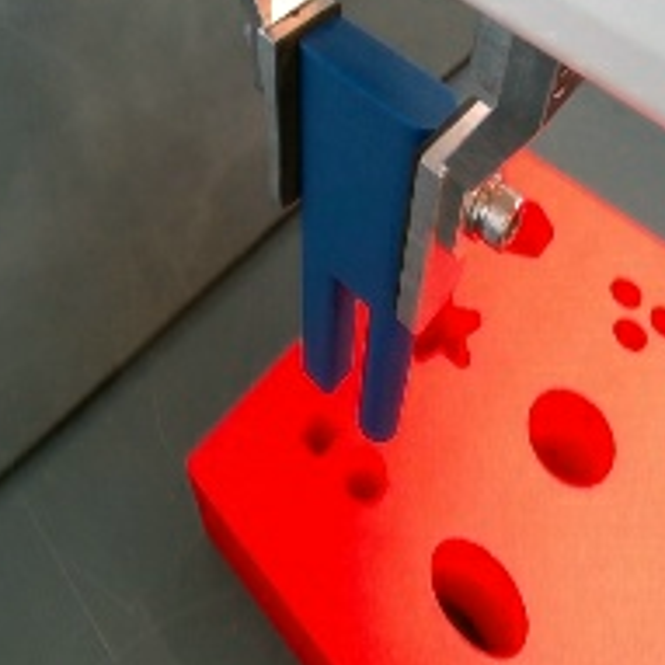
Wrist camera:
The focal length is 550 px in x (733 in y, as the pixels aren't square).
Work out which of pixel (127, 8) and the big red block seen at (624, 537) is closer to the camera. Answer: Depth-wise, of pixel (127, 8) and the big red block seen at (624, 537), the nearer is the big red block seen at (624, 537).
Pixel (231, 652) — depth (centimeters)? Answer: From where the picture was taken, pixel (231, 652) is about 23.1 centimeters away.
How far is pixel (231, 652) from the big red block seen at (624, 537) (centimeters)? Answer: The segment joining pixel (231, 652) and the big red block seen at (624, 537) has a length of 16.2 centimeters.
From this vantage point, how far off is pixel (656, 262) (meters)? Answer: In camera coordinates, pixel (656, 262) has a depth of 0.276 meters.
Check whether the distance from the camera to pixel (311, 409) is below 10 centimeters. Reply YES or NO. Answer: NO
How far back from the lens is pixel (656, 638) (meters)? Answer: Pixel (656, 638) lies at roughly 0.189 meters from the camera.
